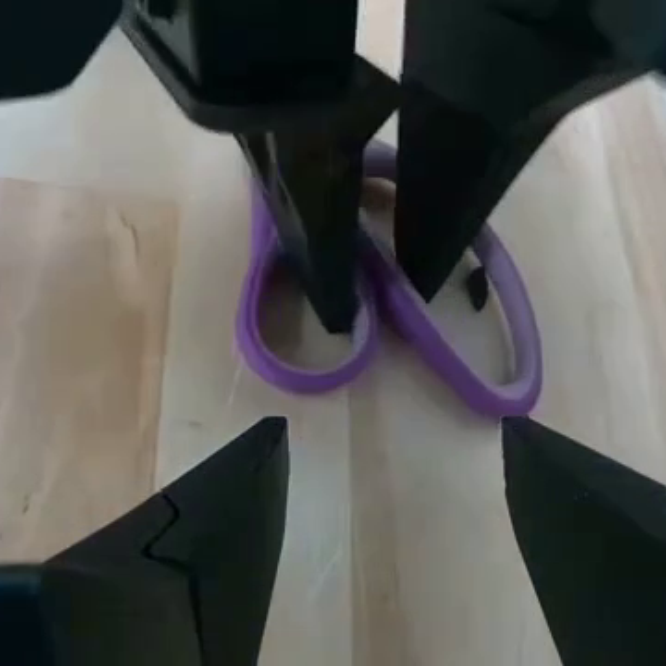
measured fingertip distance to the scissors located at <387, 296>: 0.051 m
